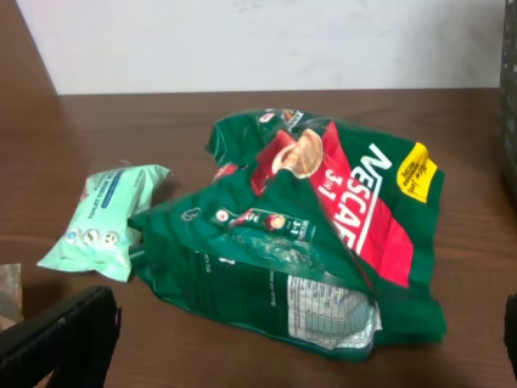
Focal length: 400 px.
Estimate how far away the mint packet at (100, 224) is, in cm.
35.3
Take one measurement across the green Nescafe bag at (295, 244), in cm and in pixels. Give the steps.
Actual span ≈ 17.5 cm
Opposite edges: (270, 335), (330, 120)
Apparent span = √((330 - 270)² + (335 - 120)²) = 223 px
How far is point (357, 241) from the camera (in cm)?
27.8
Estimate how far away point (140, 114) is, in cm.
59.6
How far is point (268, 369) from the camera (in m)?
0.25
